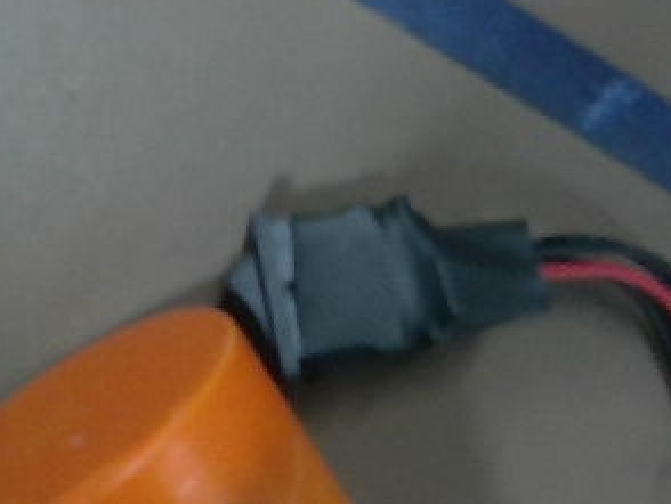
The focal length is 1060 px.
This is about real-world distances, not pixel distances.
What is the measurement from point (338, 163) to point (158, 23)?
3.0cm

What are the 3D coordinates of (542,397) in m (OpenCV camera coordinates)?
(0.030, 0.021, 0.158)

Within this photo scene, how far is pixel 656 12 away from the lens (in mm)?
145

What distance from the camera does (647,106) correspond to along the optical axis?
148 mm

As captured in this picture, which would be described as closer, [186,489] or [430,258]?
[186,489]

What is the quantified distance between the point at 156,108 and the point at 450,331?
49 millimetres

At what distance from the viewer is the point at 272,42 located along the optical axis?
138 millimetres

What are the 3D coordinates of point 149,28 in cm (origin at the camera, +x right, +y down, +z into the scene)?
(-2.4, -2.9, 13.6)

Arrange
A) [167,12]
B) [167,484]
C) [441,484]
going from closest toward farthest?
[167,484] < [167,12] < [441,484]

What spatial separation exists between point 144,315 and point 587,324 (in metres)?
0.063

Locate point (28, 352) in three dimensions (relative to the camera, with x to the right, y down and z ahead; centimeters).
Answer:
(-4.3, 1.4, 14.5)

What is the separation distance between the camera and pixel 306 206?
0.475 feet

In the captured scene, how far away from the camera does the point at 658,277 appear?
6.03 inches

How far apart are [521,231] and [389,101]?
0.025 m

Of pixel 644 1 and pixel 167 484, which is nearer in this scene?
pixel 167 484

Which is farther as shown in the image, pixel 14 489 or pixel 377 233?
pixel 377 233

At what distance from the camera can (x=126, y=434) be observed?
4.25 inches

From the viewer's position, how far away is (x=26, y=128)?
13.7 cm

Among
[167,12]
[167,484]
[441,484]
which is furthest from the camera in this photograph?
[441,484]

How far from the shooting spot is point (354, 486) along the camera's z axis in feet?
0.517

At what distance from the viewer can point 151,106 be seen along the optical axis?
13.8cm
